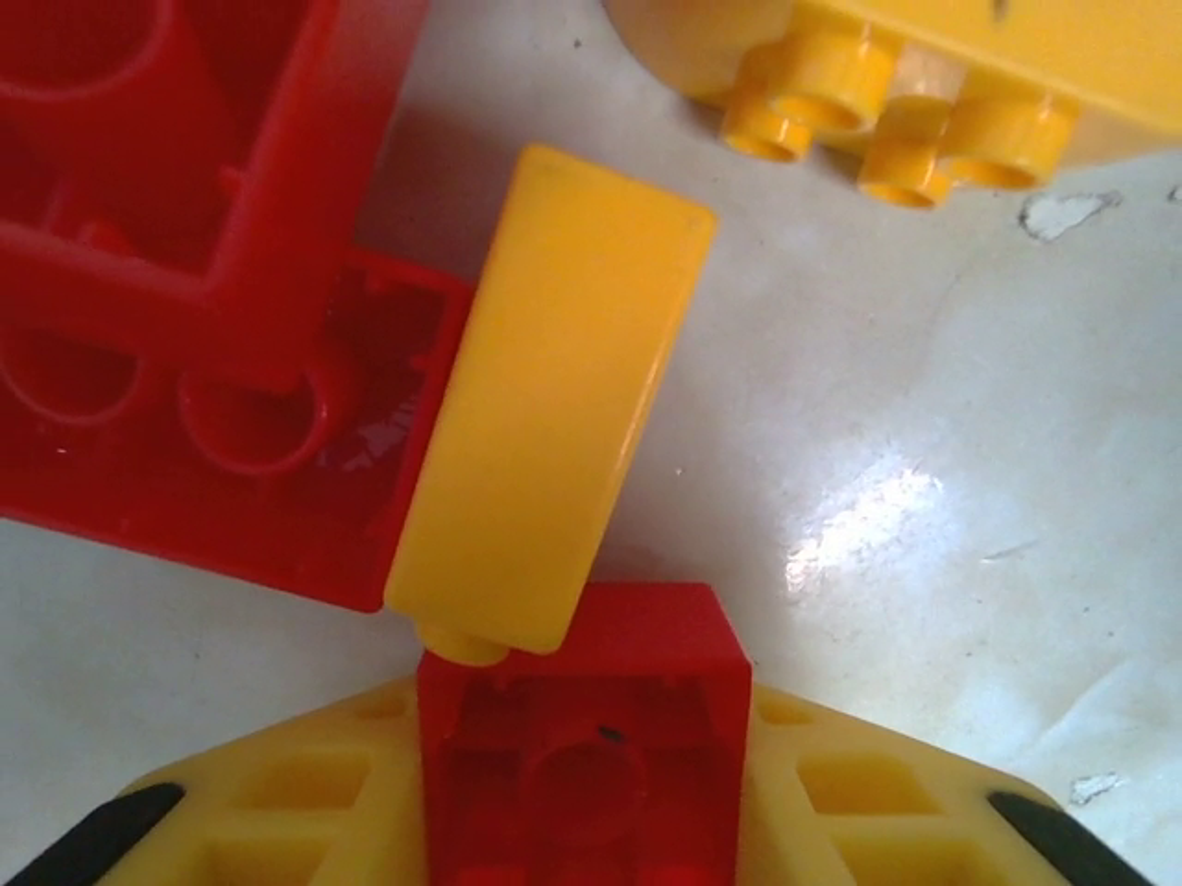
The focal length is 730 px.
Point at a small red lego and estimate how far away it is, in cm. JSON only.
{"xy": [582, 730], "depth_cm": 6.7}
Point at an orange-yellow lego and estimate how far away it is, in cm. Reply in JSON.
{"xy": [554, 397], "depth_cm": 5.6}
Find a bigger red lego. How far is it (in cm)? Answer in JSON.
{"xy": [185, 277], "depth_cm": 4.0}
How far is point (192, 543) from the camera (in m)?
0.065
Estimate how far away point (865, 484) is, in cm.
9.2
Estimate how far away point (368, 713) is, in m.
0.079
